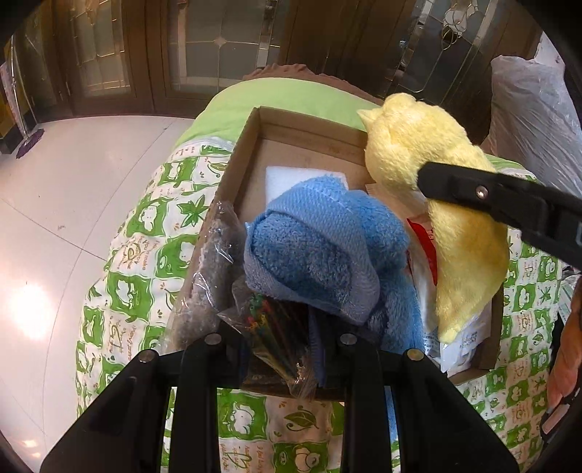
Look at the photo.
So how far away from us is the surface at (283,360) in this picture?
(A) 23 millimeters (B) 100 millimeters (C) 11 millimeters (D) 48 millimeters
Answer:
B
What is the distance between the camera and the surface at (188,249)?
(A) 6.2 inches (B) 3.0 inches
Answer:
A
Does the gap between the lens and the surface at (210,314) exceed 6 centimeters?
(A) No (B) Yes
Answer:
B
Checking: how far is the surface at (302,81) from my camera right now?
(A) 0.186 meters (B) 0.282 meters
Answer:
B
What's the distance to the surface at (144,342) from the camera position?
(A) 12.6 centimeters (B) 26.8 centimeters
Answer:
A
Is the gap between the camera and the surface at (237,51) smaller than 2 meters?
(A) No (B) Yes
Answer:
B
